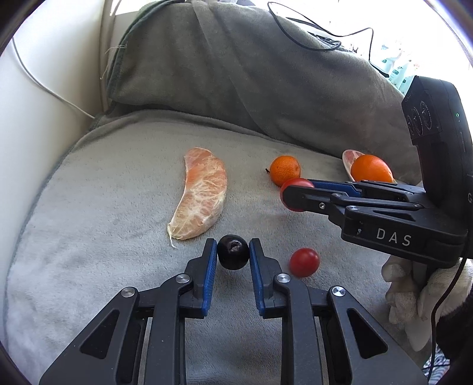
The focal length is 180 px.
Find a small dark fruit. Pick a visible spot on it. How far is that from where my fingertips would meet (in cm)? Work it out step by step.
Where the fingertips would meet: pixel (232, 244), depth ≈ 13.1 cm
Small dark fruit: pixel (233, 256), depth ≈ 11.6 cm
Ahead = object depth - fingertip depth = 11.6 - 13.1 = -1.5 cm
Right of the fingertips ≈ 0.0 cm
Down from the fingertips ≈ 0.5 cm
Distance = √(ahead² + right² + down²) = √((-1.5)² + 0.0² + 0.5²) = 1.6 cm
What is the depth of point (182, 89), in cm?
22.0
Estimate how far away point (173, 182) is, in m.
0.17
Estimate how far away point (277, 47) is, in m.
0.16
